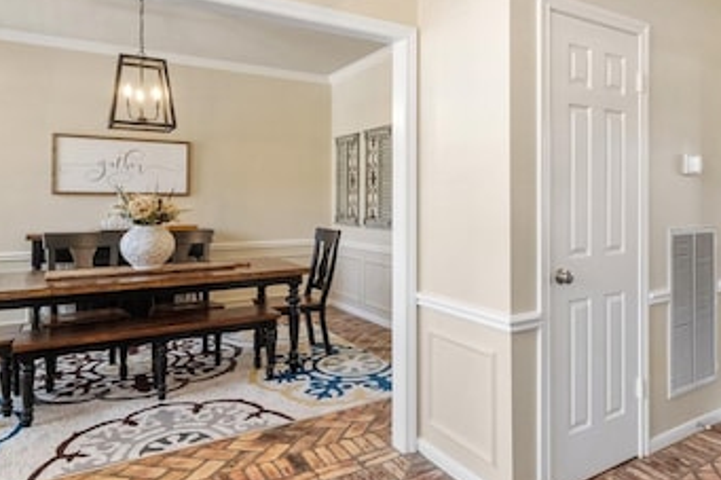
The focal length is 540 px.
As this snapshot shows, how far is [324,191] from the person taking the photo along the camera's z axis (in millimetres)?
7057

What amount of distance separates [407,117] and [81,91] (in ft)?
14.1

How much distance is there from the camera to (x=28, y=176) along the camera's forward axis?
580 cm

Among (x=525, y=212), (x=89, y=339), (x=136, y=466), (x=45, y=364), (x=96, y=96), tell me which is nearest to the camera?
(x=525, y=212)

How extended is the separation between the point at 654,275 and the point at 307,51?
428cm

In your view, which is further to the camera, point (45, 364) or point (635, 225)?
point (45, 364)

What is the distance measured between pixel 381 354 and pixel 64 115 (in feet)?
12.7

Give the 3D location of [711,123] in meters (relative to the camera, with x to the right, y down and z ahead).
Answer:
(2.09, -0.69, 2.87)

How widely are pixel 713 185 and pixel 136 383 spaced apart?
13.5 ft

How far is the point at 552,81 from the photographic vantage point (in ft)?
7.56

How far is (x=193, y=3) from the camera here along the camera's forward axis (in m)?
2.47

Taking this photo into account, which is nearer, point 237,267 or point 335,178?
point 237,267

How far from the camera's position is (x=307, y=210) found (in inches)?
274

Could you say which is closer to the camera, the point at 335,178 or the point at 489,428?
the point at 489,428

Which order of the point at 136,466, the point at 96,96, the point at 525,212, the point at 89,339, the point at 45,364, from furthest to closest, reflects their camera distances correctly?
the point at 96,96 → the point at 45,364 → the point at 89,339 → the point at 136,466 → the point at 525,212

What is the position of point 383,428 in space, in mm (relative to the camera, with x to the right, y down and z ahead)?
(171, 1100, 3341)

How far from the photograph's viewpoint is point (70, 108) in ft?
19.3

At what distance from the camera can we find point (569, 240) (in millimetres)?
2413

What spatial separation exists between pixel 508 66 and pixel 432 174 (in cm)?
73

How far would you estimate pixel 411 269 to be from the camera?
2.90 metres

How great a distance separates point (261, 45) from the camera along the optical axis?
5.63 metres

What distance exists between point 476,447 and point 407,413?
1.76ft

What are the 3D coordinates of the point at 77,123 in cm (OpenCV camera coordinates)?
(-268, -117, 591)
